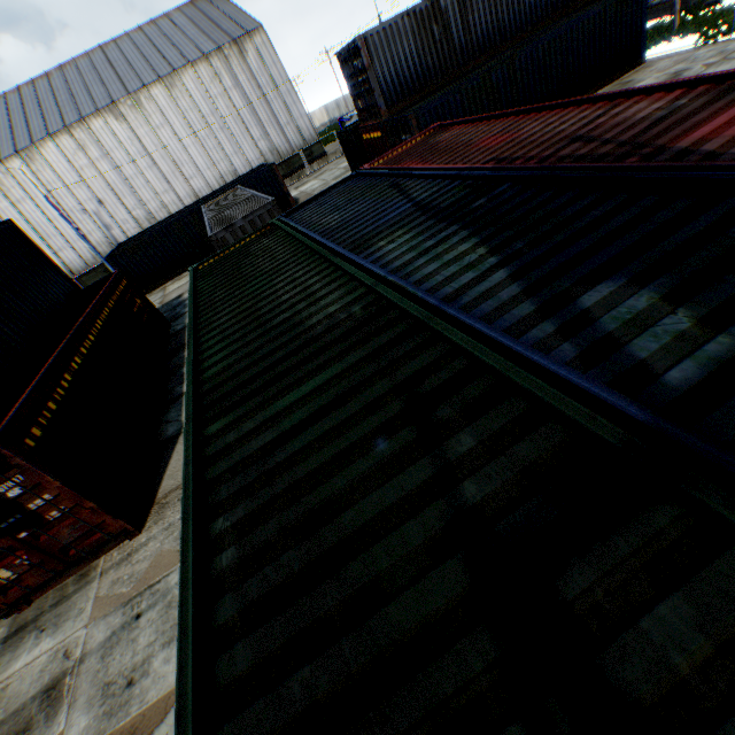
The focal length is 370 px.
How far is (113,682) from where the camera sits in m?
5.23

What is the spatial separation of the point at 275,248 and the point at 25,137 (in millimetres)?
39111

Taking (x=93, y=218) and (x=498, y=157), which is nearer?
(x=498, y=157)

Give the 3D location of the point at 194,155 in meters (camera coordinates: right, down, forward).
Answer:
(-15.70, -19.24, 33.38)

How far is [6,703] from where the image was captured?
224 inches

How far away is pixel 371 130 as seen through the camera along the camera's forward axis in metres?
17.3

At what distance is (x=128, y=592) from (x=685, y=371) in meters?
8.26

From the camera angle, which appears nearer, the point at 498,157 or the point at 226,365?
the point at 226,365

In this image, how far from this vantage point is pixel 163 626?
5570 millimetres

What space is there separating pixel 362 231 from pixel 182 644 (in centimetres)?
585

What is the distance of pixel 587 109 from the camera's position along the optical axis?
6.20 m

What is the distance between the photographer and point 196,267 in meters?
9.29

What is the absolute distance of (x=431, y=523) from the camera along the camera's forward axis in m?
2.00

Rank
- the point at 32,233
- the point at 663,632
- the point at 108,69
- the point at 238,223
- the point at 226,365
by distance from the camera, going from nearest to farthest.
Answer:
the point at 663,632, the point at 226,365, the point at 238,223, the point at 32,233, the point at 108,69

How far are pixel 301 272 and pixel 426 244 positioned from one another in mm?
2178

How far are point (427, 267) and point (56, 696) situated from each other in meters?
8.11

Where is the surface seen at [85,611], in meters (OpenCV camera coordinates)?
(-4.92, 4.26, 6.41)

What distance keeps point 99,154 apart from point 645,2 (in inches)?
1510

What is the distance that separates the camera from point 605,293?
2752 millimetres

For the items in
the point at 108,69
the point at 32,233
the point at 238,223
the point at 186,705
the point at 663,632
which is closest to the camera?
the point at 663,632

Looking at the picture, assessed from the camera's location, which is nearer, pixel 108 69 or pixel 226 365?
pixel 226 365

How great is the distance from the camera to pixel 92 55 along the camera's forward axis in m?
36.1

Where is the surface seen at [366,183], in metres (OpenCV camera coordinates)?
(-0.01, -4.47, 8.91)
